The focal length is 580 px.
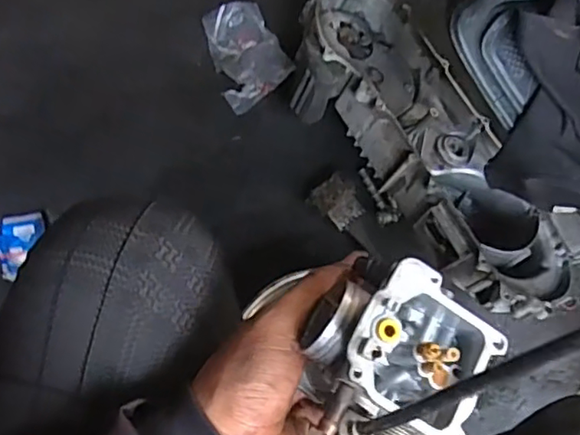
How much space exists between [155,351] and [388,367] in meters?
0.124

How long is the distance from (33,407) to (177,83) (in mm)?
583

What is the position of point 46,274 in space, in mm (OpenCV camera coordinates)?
(-131, 31, 312)

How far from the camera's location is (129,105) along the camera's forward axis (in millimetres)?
796

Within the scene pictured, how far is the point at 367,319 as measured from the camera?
0.252 meters

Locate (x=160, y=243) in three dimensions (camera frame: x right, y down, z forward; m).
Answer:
(-0.071, 0.014, 0.319)

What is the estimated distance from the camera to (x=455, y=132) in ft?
2.512

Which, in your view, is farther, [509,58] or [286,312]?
[509,58]

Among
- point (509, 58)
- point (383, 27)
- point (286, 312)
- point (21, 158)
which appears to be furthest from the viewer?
point (383, 27)

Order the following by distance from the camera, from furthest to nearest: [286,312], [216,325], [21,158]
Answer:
[21,158] → [216,325] → [286,312]

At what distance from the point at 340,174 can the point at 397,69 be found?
170 millimetres

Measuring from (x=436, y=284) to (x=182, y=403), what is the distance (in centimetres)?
13.5

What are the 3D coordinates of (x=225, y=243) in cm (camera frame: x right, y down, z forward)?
(-8.5, 3.6, 77.0)

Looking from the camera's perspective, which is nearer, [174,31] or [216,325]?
[216,325]

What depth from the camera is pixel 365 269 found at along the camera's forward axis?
0.300 m

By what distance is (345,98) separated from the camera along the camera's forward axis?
0.749 meters

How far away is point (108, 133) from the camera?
77.9 cm

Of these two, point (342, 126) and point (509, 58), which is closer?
point (509, 58)

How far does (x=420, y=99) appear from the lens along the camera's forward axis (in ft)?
2.579

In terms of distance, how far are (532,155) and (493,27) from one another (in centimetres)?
11.6

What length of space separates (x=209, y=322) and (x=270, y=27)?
59.7 cm

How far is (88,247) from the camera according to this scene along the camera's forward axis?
311 millimetres

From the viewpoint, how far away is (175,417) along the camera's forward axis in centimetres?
28.0
